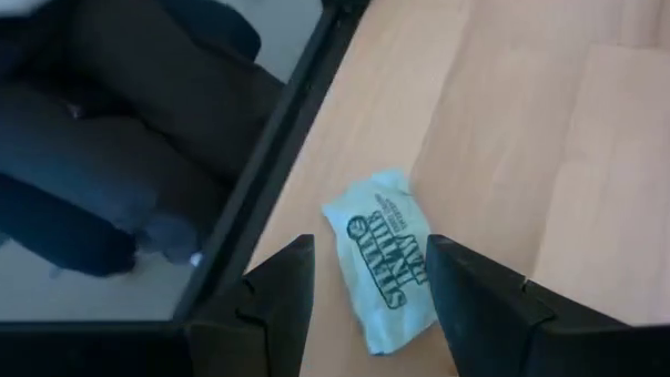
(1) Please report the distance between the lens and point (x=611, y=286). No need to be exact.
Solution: 11cm.
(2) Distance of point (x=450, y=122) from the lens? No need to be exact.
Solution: 14cm.
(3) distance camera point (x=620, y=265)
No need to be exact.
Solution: 11cm.
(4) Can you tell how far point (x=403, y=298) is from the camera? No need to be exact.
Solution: 12cm.
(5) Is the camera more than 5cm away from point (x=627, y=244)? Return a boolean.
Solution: True
